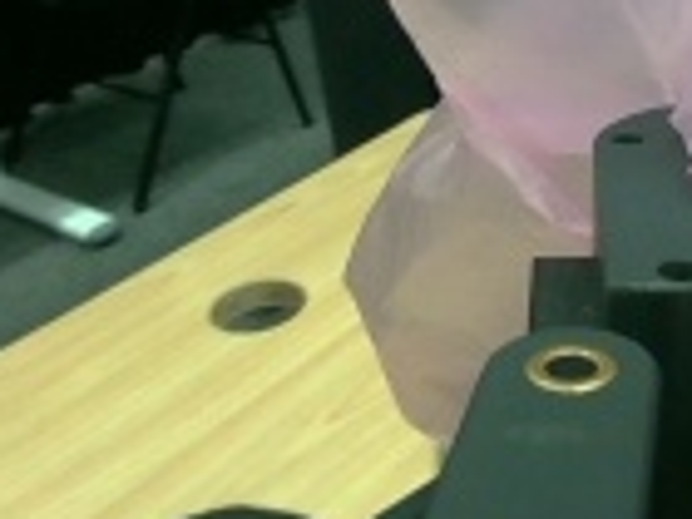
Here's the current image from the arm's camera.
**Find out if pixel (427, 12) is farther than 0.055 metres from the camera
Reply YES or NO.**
YES

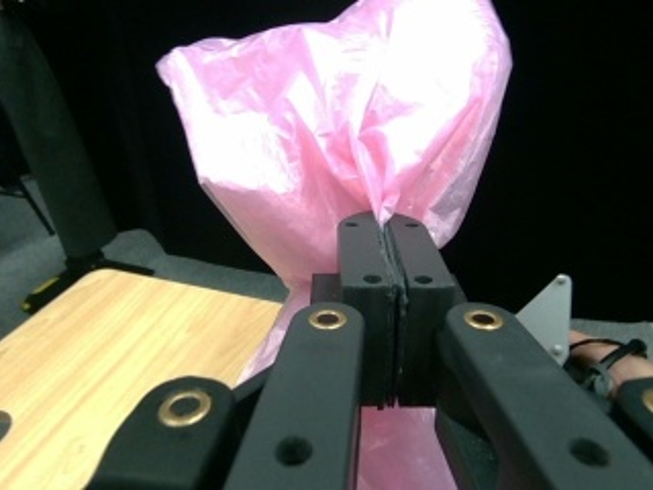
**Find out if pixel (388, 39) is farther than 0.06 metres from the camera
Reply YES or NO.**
YES

